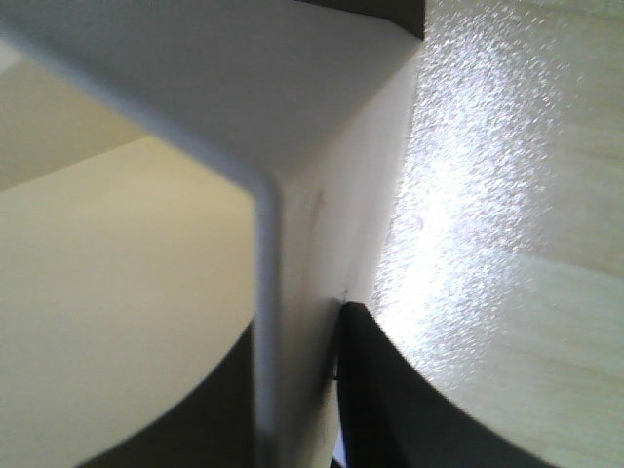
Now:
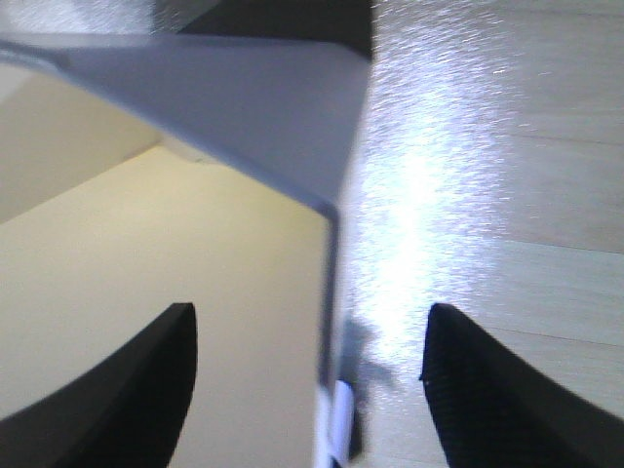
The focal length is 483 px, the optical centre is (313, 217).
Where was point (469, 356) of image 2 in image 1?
on the gripper
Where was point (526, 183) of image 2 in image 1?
[577, 201]
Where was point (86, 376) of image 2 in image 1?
on the gripper
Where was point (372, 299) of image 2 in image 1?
[394, 307]
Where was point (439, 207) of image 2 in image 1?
[479, 217]
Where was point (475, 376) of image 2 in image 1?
on the gripper
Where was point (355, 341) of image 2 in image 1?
hidden
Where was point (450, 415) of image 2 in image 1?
on the gripper
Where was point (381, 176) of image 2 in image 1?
[420, 179]
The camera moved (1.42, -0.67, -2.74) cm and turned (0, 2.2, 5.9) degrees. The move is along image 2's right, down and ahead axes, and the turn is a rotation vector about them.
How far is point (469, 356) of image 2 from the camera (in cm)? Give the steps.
In image 1: it moves with the camera, so can't triangulate
Estimated depth ~ 9.2 cm
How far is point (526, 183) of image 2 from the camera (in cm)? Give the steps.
In image 1: (577, 201)
Lens distortion: small
Without the rotation = (577, 201) rotated by (0, -2.2, -5.9) degrees = (550, 176)
Disparity in x = 550 - 526 = 24 px
Pixels from centre = 550 - 313 = 237 px
Depth = (focal length * move right - pixels from centre * move ahead) / disparity = (483 * 1.42 - 237 * (-2.74)) / 24 = (685.86 - (-649.38)) / 24 = 1335.24 / 24 = 55.6 cm
